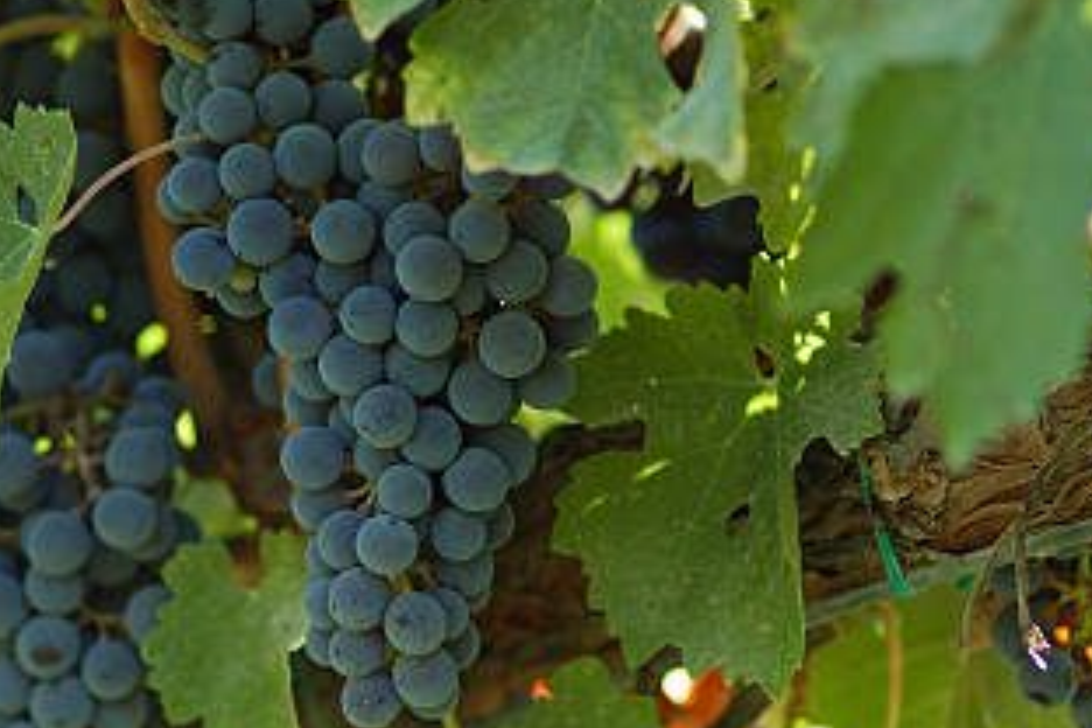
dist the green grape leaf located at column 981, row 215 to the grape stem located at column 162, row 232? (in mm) around 330 mm
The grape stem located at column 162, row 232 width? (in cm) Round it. around 1 cm
